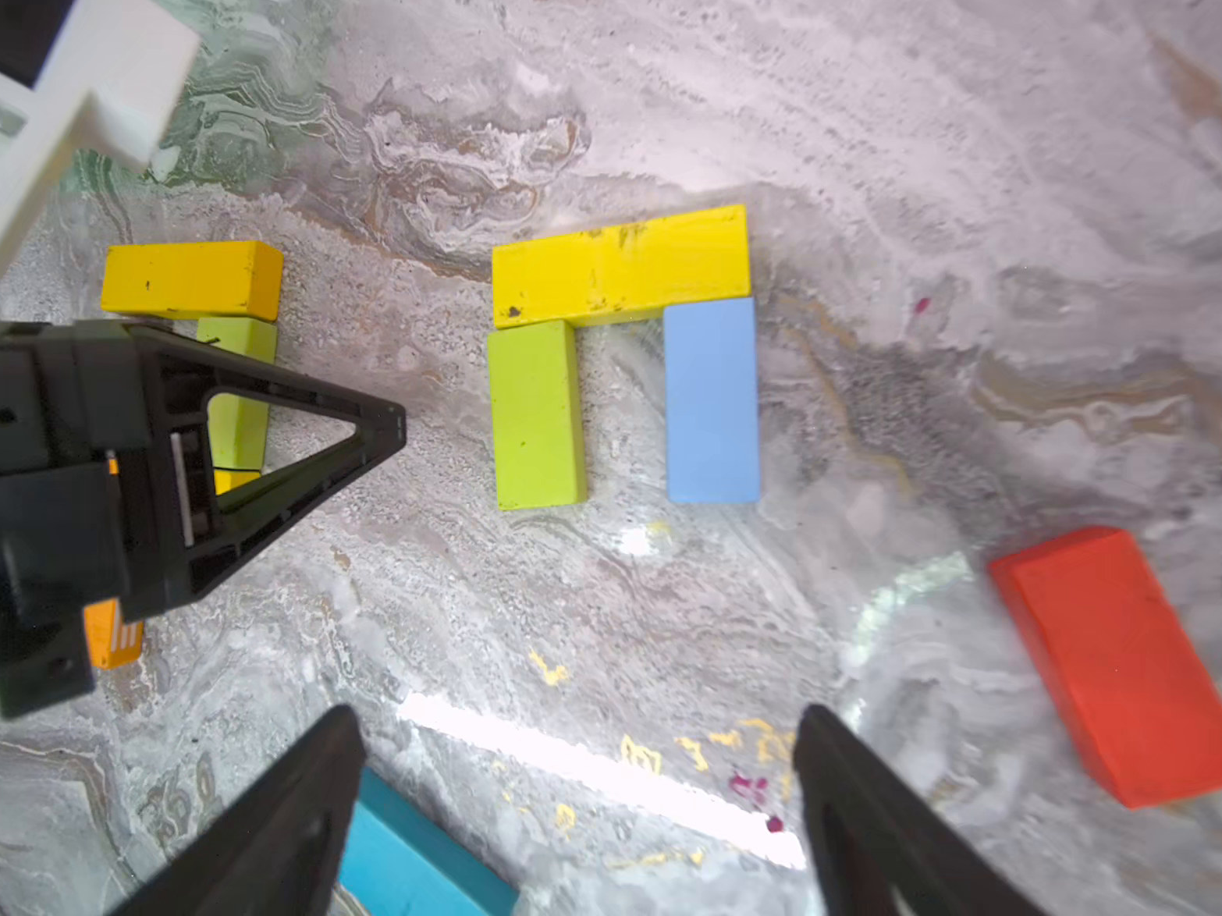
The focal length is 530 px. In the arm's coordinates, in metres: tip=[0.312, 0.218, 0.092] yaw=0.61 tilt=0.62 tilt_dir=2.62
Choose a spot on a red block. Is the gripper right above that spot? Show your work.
Red block: pixel (1120, 669)
Spot straight below the gripper: (650, 620)
Error right in the image ≈ 0.123 m
Error up in the image ≈ 0.000 m
Image right, in the arm's axes = (cos(yaw), sin(yaw)) = (cos(0.61), sin(0.61)) = (0.820, 0.573)
Image up, in the arm's axes = (-sin(yaw), cos(yaw)) = (-0.573, 0.820)
Move = error right * image right + error up * image up = 0.123 * (0.820, 0.573) + 0.000 * (-0.573, 0.820) = (0.101, 0.070) m
Target = tip + move = (0.312, 0.218) + (0.101, 0.070) = (0.413, 0.288) m
Distance to move = sqrt(0.101^2 + 0.070^2) = 0.123 m
Lined up (within 0.02 m)? 0.123 >= 0.02, so no
